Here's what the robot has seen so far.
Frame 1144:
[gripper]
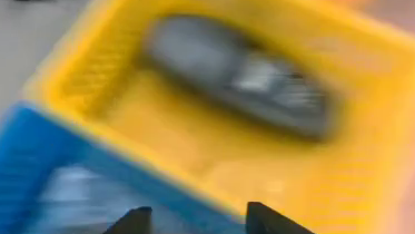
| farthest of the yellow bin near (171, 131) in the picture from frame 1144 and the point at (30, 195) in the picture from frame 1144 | the yellow bin near (171, 131) in the picture from frame 1144 |
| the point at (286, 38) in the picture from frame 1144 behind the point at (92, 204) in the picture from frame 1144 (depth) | 0.028 m |
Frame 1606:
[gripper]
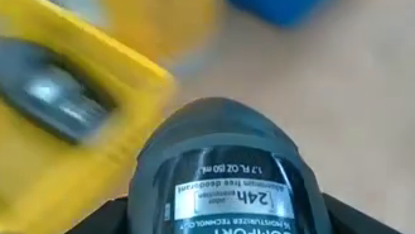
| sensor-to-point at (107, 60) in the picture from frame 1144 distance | 0.186 m |
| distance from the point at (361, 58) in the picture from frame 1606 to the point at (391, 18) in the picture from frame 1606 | 0.048 m |
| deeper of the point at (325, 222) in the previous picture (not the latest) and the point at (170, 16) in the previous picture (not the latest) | the point at (170, 16) in the previous picture (not the latest) |
